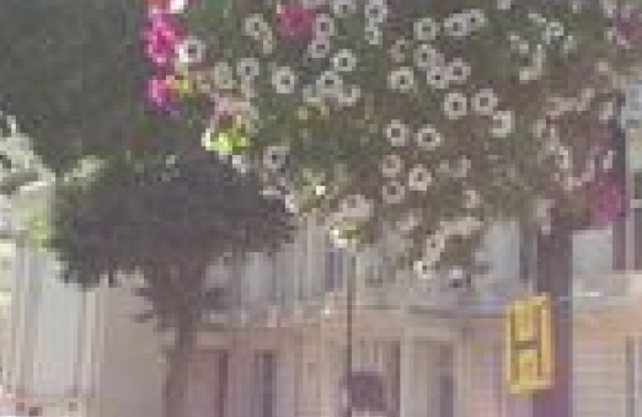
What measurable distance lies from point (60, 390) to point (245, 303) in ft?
36.8

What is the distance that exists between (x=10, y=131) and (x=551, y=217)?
1648cm

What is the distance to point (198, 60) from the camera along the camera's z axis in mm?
7420

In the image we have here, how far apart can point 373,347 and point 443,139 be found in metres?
41.7

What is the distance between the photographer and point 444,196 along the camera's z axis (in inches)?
278

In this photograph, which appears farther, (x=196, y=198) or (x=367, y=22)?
(x=196, y=198)

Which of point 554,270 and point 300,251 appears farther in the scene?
point 300,251

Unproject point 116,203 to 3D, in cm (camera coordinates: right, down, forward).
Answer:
(-515, -12, 4263)

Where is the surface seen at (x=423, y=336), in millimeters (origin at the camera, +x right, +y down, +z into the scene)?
(2660, 3314, 44280)

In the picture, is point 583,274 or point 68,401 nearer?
point 583,274

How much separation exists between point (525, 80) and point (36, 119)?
15.7 m

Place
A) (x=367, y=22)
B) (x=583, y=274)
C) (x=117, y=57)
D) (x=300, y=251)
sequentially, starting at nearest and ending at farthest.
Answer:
(x=367, y=22)
(x=117, y=57)
(x=583, y=274)
(x=300, y=251)

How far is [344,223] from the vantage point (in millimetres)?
7549

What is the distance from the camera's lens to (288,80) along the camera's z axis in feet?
23.0

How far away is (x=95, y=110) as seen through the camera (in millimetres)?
21654

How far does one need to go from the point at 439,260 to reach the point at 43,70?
14.2m

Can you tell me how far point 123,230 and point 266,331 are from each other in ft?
42.3

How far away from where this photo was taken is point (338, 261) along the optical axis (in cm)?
5040

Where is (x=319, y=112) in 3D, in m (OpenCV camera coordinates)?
(-0.01, -0.40, 7.09)

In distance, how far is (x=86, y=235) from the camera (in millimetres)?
43383

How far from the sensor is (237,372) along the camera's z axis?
58070 millimetres

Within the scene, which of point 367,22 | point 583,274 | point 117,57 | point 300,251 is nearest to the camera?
point 367,22

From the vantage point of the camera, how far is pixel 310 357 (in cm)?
5145
